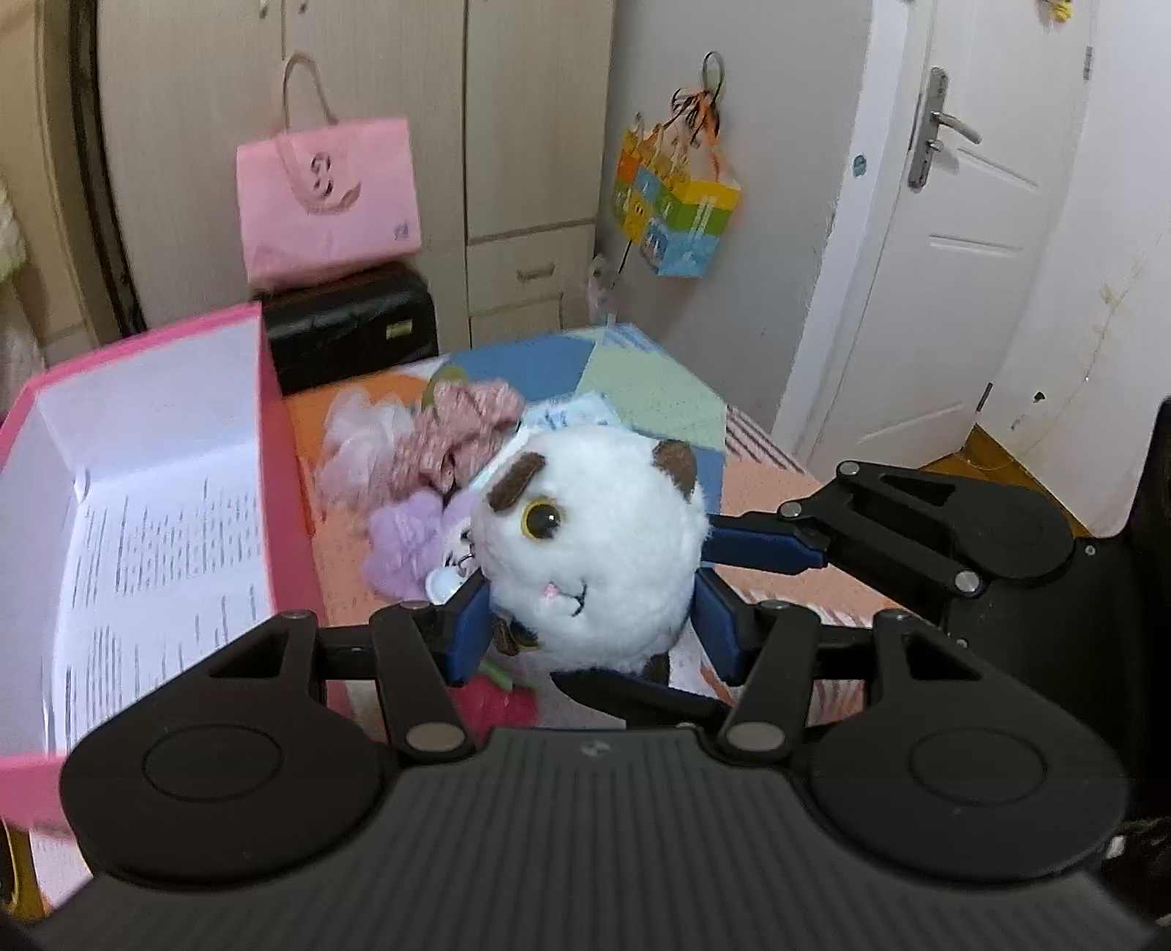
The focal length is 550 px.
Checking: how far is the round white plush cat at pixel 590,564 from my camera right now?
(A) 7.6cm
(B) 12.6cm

(B)

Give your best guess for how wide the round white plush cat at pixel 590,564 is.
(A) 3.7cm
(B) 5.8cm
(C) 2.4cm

(B)

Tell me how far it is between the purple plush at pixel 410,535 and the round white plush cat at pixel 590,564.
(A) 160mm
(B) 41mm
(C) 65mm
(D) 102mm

(A)

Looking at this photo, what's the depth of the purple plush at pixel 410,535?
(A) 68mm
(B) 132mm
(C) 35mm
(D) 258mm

(D)

